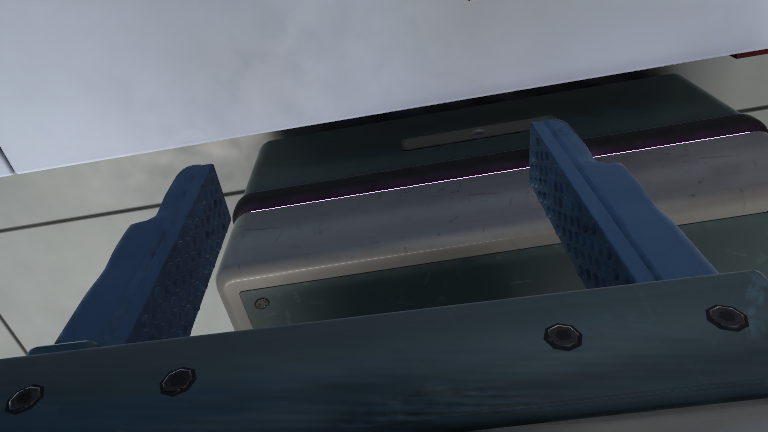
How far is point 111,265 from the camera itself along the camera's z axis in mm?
120

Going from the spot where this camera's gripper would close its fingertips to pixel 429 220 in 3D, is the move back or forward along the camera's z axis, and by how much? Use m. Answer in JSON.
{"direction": "forward", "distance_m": 0.225}

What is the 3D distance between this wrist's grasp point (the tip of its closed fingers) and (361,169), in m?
0.307

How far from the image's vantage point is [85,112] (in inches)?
16.35

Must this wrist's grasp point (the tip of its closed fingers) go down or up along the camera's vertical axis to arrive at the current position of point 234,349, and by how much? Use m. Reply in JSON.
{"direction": "down", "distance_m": 0.031}

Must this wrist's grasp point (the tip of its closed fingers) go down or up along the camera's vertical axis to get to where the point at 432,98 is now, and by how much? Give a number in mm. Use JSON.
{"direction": "up", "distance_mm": 77}

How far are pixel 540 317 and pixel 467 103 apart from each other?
1.732 feet

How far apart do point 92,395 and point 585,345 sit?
0.210ft

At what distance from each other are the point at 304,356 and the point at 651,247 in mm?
68

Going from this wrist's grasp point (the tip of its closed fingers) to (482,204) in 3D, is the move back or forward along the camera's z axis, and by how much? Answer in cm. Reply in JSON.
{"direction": "forward", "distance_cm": 23.1}

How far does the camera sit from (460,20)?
1.276 ft

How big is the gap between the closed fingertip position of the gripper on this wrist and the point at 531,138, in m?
0.046

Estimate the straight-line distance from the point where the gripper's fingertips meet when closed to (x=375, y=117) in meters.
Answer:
0.432

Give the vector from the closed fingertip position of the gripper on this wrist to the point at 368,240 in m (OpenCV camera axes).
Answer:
(-0.008, 0.030, 0.216)

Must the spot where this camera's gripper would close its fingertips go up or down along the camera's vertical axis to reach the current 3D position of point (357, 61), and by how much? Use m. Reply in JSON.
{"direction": "up", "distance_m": 0.100}

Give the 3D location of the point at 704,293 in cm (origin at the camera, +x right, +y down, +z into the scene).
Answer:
(4.3, 1.0, 7.4)

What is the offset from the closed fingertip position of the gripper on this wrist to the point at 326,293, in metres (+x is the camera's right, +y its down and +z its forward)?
(-0.038, 0.068, 0.224)

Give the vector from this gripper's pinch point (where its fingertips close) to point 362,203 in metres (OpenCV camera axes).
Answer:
(-0.014, 0.003, 0.260)

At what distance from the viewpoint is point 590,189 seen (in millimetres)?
123

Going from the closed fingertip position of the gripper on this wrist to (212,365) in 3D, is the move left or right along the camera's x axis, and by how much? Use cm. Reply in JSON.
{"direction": "left", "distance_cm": 2.0}
